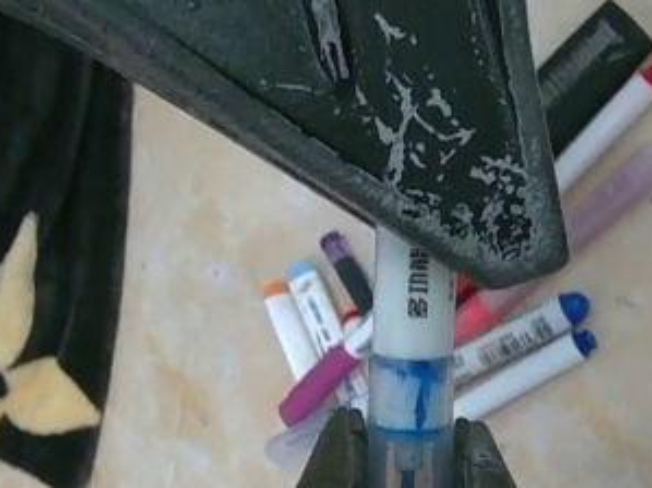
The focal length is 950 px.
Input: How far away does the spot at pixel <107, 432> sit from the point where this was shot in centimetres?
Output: 47.5 cm
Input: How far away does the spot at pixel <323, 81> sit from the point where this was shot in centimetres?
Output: 11.1 cm
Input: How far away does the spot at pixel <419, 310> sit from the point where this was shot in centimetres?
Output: 12.2 cm
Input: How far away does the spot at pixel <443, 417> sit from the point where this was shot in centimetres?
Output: 12.4 cm
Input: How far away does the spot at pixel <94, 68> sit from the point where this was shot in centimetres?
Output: 49.6 cm
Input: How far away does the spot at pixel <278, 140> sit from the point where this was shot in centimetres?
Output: 10.9 cm
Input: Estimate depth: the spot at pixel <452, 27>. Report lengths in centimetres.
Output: 11.3 cm
